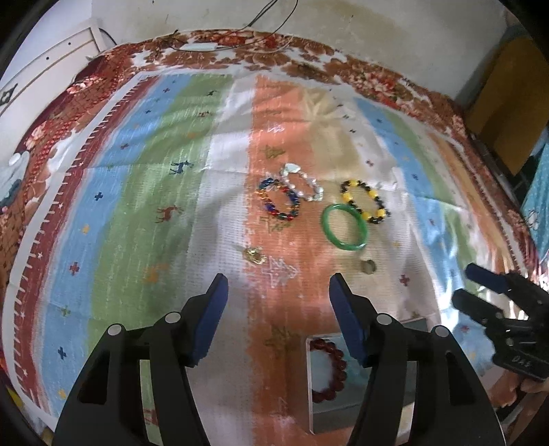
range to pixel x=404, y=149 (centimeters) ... 45.8
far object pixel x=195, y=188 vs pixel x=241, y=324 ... pixel x=195, y=188
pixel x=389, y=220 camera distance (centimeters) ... 31.5
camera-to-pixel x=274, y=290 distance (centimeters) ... 22.5
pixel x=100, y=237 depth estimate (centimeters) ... 20.3
